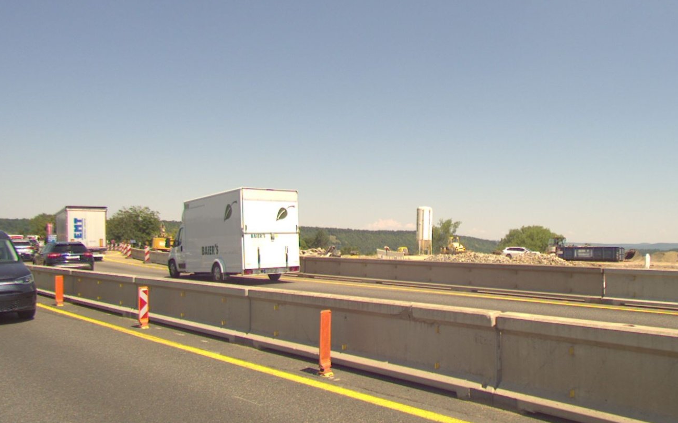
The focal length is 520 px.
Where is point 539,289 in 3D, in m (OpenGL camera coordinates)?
(4.88, -1.85, -12.21)

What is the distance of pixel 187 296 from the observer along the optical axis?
28.7 ft

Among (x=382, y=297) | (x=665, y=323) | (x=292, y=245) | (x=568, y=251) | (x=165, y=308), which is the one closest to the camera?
(x=665, y=323)

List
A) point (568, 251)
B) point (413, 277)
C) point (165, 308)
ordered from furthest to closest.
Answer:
point (568, 251) > point (413, 277) > point (165, 308)

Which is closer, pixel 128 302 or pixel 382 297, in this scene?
pixel 128 302

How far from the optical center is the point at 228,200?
17.5 metres

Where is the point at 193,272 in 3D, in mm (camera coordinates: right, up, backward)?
(-5330, -2224, -19884)

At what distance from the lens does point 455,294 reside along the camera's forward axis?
1340 cm

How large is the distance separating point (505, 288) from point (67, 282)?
11.1 metres

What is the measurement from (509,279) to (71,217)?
114 feet

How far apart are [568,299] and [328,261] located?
31.0ft

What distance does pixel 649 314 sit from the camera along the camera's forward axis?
9311 millimetres

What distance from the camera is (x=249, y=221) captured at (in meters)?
16.4

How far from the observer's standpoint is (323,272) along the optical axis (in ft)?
63.9

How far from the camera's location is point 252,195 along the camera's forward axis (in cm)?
1626

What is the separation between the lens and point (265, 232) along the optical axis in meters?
16.3

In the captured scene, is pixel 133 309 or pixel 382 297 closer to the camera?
pixel 133 309

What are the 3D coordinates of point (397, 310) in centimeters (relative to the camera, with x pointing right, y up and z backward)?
(125, -203, -1084)

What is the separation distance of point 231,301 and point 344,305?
4.58m

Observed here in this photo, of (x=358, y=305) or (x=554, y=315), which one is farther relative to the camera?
(x=358, y=305)

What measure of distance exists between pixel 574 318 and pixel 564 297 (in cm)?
267

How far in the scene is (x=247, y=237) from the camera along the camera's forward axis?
54.0 ft

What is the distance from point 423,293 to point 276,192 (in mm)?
5757
